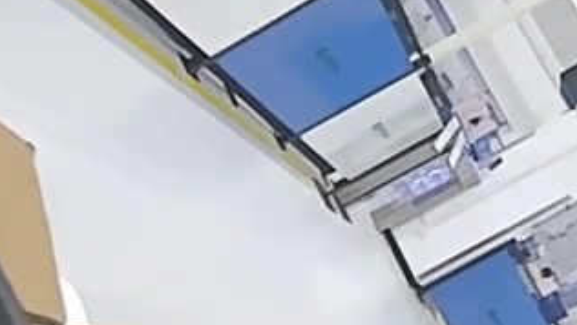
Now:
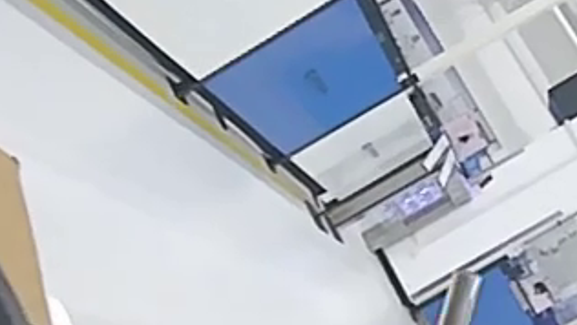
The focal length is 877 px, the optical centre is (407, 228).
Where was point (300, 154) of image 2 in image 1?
[310, 132]
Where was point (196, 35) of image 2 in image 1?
[208, 12]
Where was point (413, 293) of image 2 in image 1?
[420, 274]
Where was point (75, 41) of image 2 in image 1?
[87, 15]
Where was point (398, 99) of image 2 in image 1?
[410, 79]
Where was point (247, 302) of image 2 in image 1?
[254, 281]
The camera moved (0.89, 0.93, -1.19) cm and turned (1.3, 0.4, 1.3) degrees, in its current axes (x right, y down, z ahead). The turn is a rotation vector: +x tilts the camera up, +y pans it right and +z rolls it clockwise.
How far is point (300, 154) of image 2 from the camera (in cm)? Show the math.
In image 1: (310, 132)
Lens distortion: small
Without the rotation = (310, 132) rotated by (-1.3, -0.4, -1.3) degrees = (302, 154)
Disparity in x = 302 - 300 = 2 px, too small to triangulate
Estimated depth ≈ 531.3 cm
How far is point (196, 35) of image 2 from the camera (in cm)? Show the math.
In image 1: (208, 12)
Lens distortion: small
Without the rotation = (208, 12) rotated by (-1.3, -0.4, -1.3) degrees = (198, 37)
Disparity in x = 198 - 196 = 2 px, too small to triangulate
Estimated depth ≈ 383.4 cm
